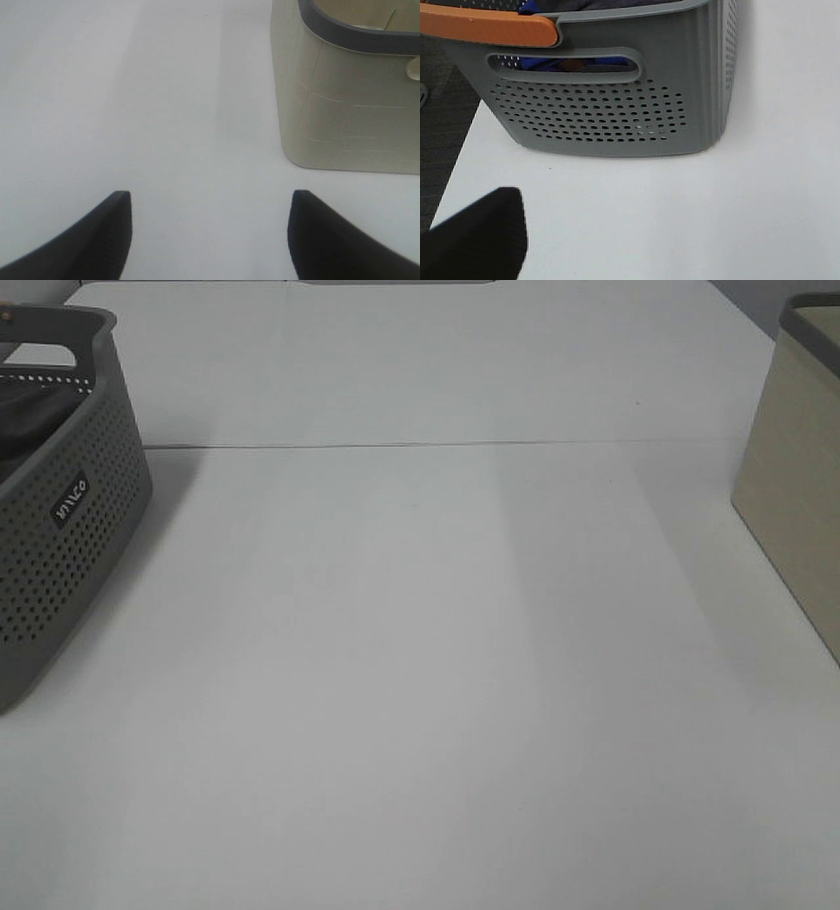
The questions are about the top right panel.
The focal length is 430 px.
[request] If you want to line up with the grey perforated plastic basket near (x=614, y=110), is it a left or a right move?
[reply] left
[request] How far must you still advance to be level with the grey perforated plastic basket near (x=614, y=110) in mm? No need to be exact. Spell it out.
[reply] two hundred forty-four millimetres
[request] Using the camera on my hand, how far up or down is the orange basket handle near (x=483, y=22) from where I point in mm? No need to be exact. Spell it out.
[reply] up: twenty millimetres
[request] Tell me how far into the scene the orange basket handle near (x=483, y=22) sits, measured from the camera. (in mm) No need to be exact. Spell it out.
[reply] two hundred ninety-four millimetres
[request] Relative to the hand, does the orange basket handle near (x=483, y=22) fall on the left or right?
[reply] left
